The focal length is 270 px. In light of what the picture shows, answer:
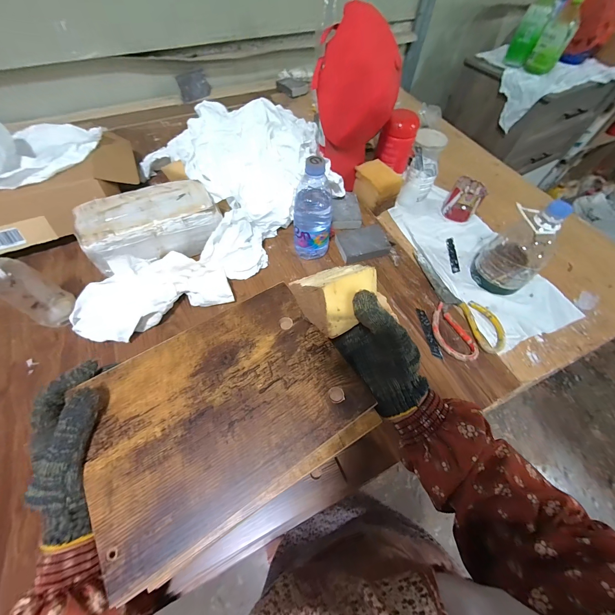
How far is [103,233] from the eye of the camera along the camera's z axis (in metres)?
0.457

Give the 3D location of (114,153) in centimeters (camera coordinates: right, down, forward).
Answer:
(-44.6, -35.7, 62.9)

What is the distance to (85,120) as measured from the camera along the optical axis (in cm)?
86.0

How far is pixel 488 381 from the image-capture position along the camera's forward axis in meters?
0.450

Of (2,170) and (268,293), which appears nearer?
(268,293)

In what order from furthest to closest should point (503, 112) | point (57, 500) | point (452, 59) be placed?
1. point (452, 59)
2. point (503, 112)
3. point (57, 500)

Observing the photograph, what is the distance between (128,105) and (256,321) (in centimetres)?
108.4

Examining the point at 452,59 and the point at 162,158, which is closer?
the point at 162,158

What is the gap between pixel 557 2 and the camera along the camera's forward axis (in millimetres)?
959

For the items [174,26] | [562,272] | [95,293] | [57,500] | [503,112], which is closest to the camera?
[57,500]

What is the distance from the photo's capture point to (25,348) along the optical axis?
1.496ft

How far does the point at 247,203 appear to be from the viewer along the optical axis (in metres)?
0.551

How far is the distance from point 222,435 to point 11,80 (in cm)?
121.9

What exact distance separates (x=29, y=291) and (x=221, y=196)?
1.099 feet

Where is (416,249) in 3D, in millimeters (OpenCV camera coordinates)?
(237, -125, 588)

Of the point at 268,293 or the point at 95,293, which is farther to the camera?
the point at 95,293

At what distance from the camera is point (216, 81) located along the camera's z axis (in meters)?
0.965

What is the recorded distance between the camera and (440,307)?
20.12 inches

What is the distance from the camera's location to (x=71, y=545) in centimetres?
23.1

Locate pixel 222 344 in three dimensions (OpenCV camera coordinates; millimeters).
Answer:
(-92, 40, 295)

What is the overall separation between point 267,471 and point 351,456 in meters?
0.192

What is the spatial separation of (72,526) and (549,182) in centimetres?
242.9

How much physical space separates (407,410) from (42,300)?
544mm
